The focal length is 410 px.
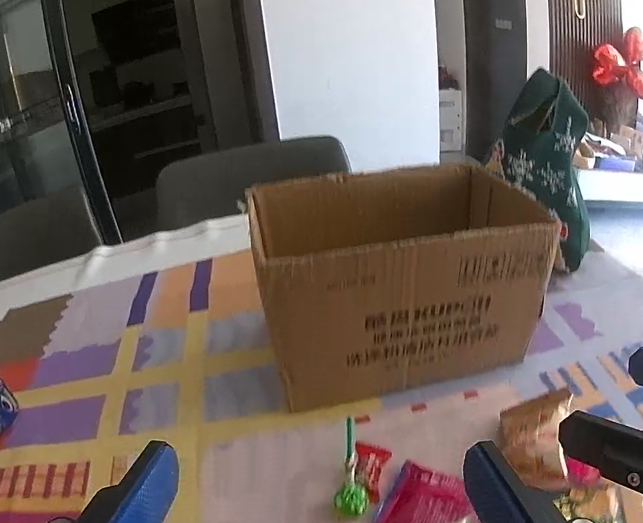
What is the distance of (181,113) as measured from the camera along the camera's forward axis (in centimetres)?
308.0

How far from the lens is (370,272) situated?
0.270 meters

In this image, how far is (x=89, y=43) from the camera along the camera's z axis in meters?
2.791

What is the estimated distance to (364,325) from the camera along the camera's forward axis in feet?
0.961

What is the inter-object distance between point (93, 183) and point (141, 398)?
140.1 cm

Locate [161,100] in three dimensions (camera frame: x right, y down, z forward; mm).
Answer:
(-1351, -1441, 3150)

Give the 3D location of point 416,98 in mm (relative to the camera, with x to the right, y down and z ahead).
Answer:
(351, -624, 1430)

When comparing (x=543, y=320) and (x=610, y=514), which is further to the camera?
(x=543, y=320)

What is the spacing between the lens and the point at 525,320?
32.4 centimetres

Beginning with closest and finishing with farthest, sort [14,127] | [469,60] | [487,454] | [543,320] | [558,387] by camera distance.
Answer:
[487,454] → [558,387] → [543,320] → [14,127] → [469,60]

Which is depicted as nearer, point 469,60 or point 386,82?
point 386,82

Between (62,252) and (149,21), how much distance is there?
3028 millimetres

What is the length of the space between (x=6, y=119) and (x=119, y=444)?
1672 mm

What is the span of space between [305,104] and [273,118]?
0.125 m

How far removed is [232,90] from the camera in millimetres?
1497

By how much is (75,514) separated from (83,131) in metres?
1.514

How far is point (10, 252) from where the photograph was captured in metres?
0.747

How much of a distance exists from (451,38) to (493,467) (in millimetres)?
4051

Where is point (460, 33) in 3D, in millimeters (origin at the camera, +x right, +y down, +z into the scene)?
(1216, -2109, 3130)

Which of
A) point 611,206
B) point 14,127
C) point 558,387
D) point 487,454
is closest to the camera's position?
point 487,454

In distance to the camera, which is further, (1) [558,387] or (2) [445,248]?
(1) [558,387]

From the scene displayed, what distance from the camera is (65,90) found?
4.118ft

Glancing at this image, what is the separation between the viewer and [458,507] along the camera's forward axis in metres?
0.227
